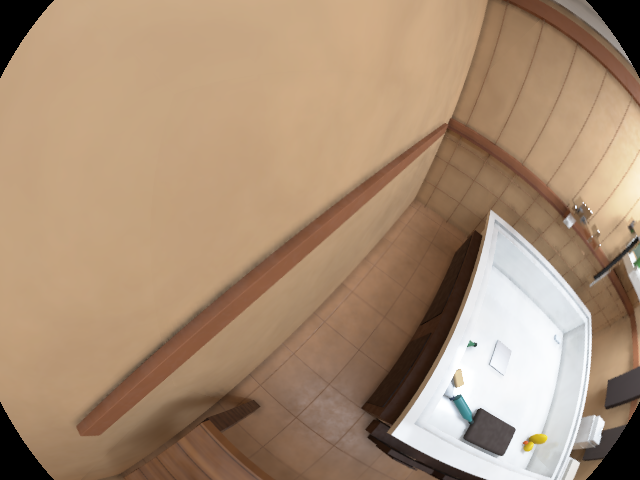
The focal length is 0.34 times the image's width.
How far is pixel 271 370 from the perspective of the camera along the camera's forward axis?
1148 millimetres

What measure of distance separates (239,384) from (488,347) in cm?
172.4

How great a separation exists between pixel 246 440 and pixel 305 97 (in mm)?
1587

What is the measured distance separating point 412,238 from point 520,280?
117.5cm

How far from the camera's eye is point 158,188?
0.196 m

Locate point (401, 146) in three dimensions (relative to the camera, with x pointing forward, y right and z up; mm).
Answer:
(788, 335, 384)

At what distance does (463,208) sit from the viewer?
1.829 metres

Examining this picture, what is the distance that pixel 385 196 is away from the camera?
41.51 inches

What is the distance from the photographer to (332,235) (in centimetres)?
76.6

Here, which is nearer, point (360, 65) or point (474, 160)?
point (360, 65)

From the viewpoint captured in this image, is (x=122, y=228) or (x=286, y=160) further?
(x=286, y=160)

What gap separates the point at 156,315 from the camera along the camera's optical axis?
29.0cm

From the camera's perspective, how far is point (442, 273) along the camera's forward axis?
165.8 cm

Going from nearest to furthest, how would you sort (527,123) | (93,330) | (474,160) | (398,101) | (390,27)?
(93,330) < (390,27) < (398,101) < (527,123) < (474,160)

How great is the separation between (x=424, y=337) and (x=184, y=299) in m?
1.229

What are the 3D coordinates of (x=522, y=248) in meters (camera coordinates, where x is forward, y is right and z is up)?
(1.260, 1.716, -0.072)

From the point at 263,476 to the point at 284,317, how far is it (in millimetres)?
678

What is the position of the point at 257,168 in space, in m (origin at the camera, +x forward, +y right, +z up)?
(0.309, -0.096, 0.109)

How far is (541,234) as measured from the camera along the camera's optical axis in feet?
4.063

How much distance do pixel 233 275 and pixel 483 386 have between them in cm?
166.2

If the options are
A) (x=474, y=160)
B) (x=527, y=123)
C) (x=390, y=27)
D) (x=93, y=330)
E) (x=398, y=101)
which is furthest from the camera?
(x=474, y=160)

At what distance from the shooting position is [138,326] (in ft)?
0.856

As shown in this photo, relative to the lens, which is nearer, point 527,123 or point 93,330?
point 93,330
